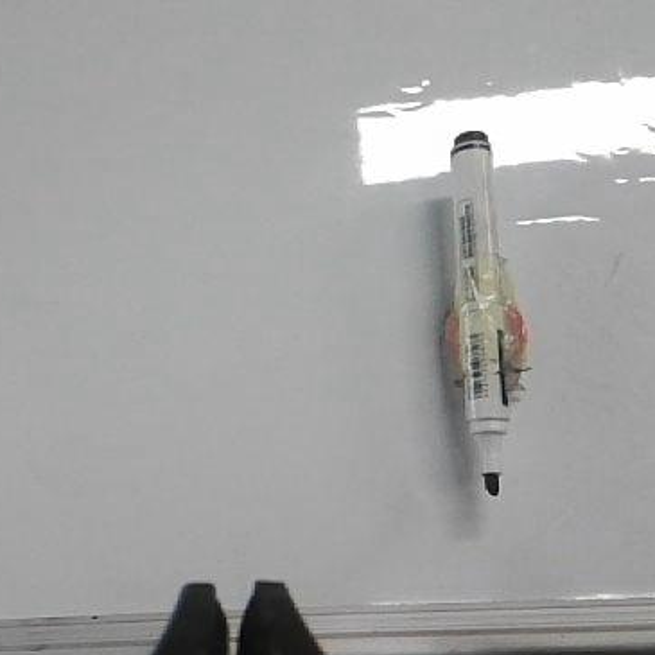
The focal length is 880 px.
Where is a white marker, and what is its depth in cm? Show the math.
Pixel: (485, 332)
Edge pixels: (449, 319), (516, 306)
Size in the image = sqrt((516 - 449)**2 + (319 - 306)**2) = 68 px
Real size ~ 2.5 cm
Depth = focal length * real size / size in the image = 880 * 2.5 / 68 = 32.4 cm
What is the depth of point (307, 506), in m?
0.33
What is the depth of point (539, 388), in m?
0.33
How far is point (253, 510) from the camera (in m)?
0.33
